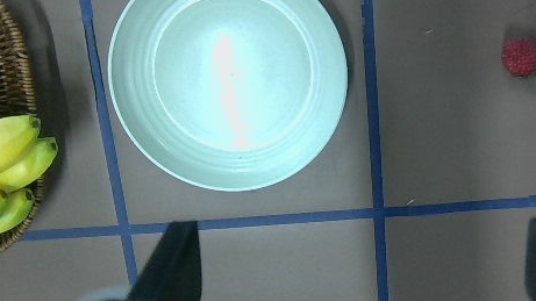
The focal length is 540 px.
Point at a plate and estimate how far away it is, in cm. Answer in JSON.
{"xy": [227, 66], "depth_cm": 46.2}
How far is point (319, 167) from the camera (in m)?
0.491
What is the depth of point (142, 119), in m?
0.463
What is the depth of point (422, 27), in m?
0.460
